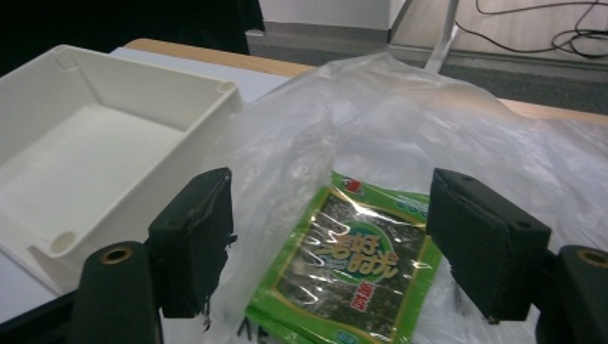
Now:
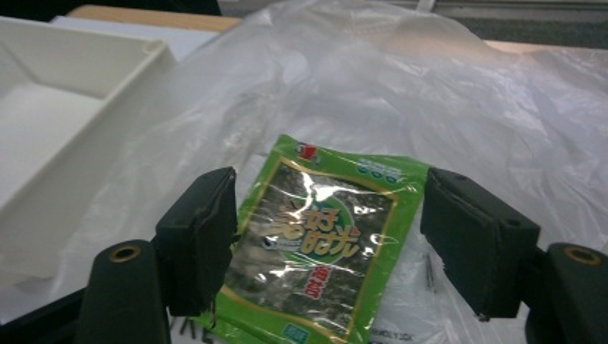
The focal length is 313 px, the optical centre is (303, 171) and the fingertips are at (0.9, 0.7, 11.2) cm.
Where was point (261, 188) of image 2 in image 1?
[313, 214]
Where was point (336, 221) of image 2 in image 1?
[377, 246]
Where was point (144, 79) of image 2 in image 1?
[217, 114]
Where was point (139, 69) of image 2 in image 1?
[215, 106]
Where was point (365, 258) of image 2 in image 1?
[403, 279]
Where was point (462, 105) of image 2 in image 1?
[488, 157]
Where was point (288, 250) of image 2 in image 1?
[336, 268]
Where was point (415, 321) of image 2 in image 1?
[445, 338]
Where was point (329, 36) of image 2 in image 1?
[377, 91]
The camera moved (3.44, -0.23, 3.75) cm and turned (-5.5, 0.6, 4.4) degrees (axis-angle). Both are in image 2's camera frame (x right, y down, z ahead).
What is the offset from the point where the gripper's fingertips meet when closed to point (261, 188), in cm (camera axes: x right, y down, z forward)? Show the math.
Match in image 1: (313, 214)
Lens distortion: small
Corrected for the turn = (313, 214) rotated by (5.5, -0.6, -4.4) degrees = (312, 183)
Disparity in x = 312 − 261 = 51 px
Pixels from centre = 312 − 303 = 9 px
Depth = (focal length × move right − pixels from centre × move ahead) ÷ disparity = (313 × 3.44 − 9 × 3.75) ÷ 51 = (1076.72 − 33.75) ÷ 51 = 1042.97 ÷ 51 = 20.5 cm
Right of the camera = (x − centre x) × depth ÷ focal length = (261 − 303) × 20.5 ÷ 313 = -2.8 cm
Down from the camera = (y − centre y) × depth ÷ focal length = (188 − 171) × 20.5 ÷ 313 = 1.1 cm
Offset = (right, down, depth) − fingertips = (-2.8, 1.1, 20.5) − (0.9, 0.7, 11.2) = (-3.7, 0.4, 9.3) cm
Between the fingers? no
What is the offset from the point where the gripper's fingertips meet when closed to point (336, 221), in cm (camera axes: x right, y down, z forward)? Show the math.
Match in image 1: (377, 246)
Lens distortion: small
Corrected for the turn = (377, 246) rotated by (5.5, -0.6, -4.4) degrees = (377, 209)
Disparity in x = 377 − 336 = 41 px
Pixels from centre = 377 − 303 = 74 px
Depth = (focal length × move right − pixels from centre × move ahead) ÷ disparity = (313 × 3.44 − 74 × 3.75) ÷ 41 = (1076.72 − 277.5) ÷ 41 = 799.22 ÷ 41 = 19.5 cm
Right of the camera = (x − centre x) × depth ÷ focal length = (336 − 303) × 19.5 ÷ 313 = 2.1 cm
Down from the camera = (y − centre y) × depth ÷ focal length = (221 − 171) × 19.5 ÷ 313 = 3.1 cm
Offset = (right, down, depth) − fingertips = (2.1, 3.1, 19.5) − (0.9, 0.7, 11.2) = (1.2, 2.4, 8.3) cm
Between the fingers? no
